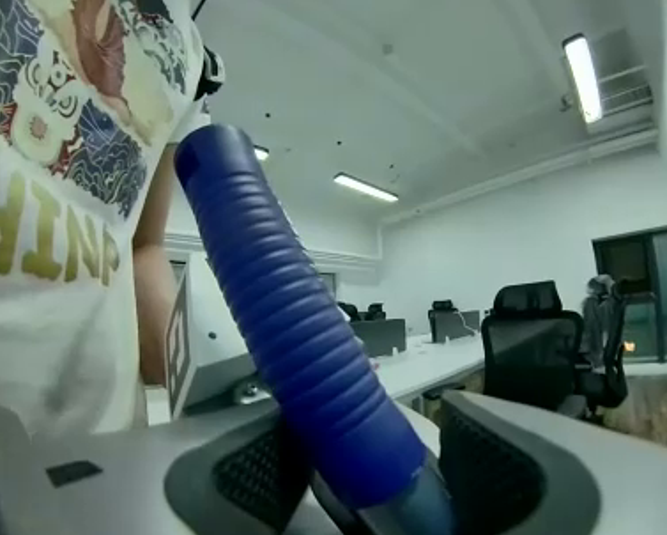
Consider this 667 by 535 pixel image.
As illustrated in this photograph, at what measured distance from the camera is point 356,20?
209.6 cm

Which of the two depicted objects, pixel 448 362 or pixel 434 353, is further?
pixel 434 353

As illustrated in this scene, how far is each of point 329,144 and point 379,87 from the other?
1.465m

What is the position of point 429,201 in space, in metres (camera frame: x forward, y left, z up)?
(5.222, -1.976, 1.400)

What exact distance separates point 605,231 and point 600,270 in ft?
1.854

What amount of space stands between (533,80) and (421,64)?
1.453m

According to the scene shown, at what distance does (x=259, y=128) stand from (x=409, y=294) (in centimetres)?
417.3

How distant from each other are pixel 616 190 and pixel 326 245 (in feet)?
16.250

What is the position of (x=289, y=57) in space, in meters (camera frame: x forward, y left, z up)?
(2.630, 0.588, 2.408)

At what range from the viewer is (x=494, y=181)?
3774 mm

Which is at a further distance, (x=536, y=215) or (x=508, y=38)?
(x=536, y=215)

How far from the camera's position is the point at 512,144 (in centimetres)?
356.4

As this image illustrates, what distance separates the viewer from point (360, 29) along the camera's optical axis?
2197mm

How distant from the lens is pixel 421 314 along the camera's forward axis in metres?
5.039

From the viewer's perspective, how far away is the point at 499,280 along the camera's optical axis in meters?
3.820

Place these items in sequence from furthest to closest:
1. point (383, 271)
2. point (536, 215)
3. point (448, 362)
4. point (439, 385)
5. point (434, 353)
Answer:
point (383, 271) → point (536, 215) → point (434, 353) → point (448, 362) → point (439, 385)

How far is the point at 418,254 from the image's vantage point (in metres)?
5.246

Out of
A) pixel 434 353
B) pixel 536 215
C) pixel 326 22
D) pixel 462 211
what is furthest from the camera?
pixel 462 211

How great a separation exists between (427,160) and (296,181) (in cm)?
244.6

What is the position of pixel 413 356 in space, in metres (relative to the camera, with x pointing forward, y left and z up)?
(1.623, -0.504, -0.584)

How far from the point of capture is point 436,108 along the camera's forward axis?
10.468 ft

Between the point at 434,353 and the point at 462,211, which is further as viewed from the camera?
the point at 462,211

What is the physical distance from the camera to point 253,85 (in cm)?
308.8
